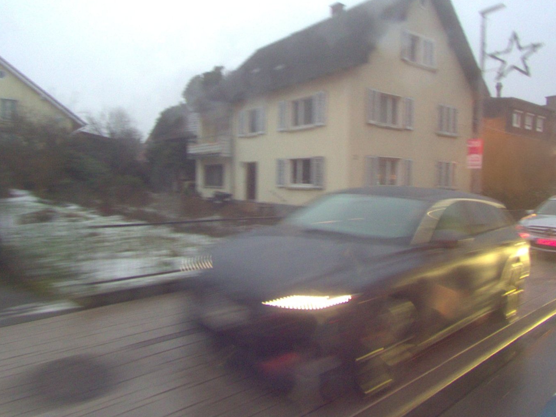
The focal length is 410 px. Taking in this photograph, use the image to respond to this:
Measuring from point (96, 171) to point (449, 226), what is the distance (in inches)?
922

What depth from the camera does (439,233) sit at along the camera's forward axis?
3732 mm

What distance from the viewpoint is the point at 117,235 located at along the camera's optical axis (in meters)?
9.11

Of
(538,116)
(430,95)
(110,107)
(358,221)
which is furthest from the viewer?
(110,107)

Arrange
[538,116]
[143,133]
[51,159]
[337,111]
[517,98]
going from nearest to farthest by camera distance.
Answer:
[337,111], [51,159], [517,98], [538,116], [143,133]

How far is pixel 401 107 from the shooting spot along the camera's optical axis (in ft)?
56.4

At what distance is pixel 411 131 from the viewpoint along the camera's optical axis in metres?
17.5

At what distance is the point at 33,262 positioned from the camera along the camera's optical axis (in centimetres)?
625

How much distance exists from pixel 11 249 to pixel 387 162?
14133 mm

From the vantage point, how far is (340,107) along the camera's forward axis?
51.0 feet

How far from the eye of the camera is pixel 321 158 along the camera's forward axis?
16227mm

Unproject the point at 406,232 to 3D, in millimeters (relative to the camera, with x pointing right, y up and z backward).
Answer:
(1138, -205, -3773)

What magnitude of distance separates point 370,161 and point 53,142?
703 inches

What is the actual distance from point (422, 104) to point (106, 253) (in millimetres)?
14940

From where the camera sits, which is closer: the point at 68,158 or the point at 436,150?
the point at 436,150

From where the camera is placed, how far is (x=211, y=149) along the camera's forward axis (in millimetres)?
21858

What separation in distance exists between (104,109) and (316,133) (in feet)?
70.0

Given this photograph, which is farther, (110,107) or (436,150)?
(110,107)

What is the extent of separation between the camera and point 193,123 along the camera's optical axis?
2669 centimetres

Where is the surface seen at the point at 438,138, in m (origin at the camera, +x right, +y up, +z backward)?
(7.06, 3.02, -18.67)

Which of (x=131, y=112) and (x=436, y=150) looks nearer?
(x=436, y=150)

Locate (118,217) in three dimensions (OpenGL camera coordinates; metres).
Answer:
(-5.86, -0.31, -14.57)

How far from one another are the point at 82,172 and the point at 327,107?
16.3 meters
